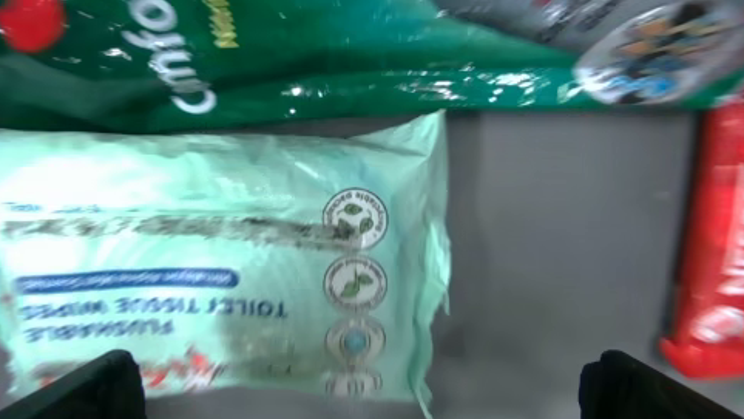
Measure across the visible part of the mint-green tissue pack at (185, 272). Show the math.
Physical span: about 5.9 cm
Edge pixels: (183, 135), (188, 390)
Apparent span = sqrt((188 - 183)^2 + (390 - 135)^2) = 255 px
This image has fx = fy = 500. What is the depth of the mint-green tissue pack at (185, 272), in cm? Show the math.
Distance from the camera = focal length * physical span / apparent span = 500 * 5.9 / 255 = 11.6 cm
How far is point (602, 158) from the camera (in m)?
0.141
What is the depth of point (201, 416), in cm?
16.8
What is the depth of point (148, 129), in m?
0.112
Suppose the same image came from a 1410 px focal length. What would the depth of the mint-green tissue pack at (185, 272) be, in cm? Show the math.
Distance from the camera = focal length * physical span / apparent span = 1410 * 5.9 / 255 = 32.6 cm
